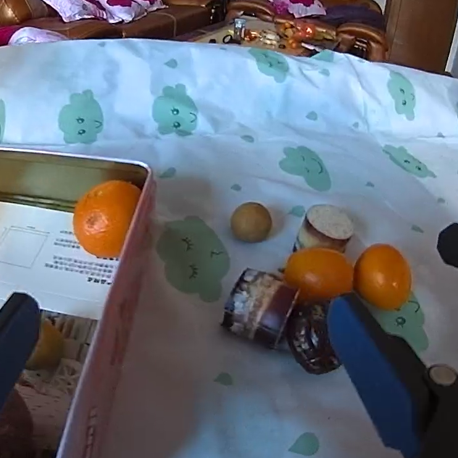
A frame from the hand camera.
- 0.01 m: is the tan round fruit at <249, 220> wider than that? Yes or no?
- yes
